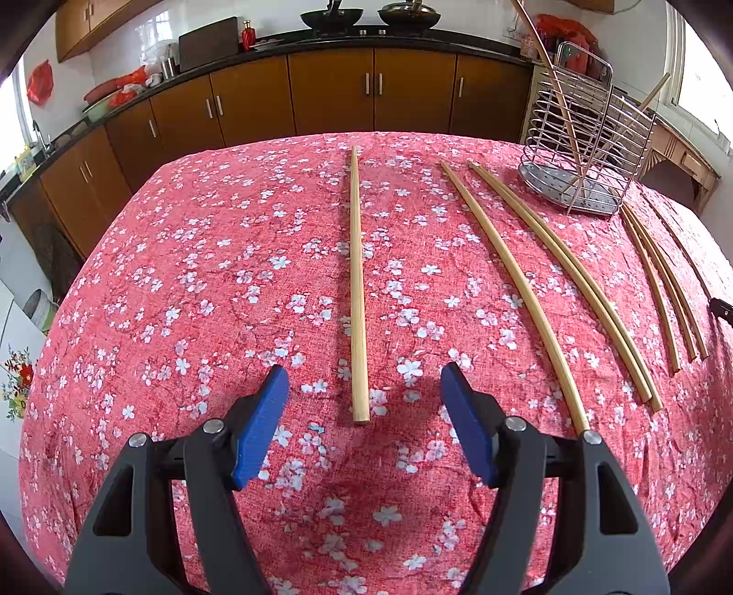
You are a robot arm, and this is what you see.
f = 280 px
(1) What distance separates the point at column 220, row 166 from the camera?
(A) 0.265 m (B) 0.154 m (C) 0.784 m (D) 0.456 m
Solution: A
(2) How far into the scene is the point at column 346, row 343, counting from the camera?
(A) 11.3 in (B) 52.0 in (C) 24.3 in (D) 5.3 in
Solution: D
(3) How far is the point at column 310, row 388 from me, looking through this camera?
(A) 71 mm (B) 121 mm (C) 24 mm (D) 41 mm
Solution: B
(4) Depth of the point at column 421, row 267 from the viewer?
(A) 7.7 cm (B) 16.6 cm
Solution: B
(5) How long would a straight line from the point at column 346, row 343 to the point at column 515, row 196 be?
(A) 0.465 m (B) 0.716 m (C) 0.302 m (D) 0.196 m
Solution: D
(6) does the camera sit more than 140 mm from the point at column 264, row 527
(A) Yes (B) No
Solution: B
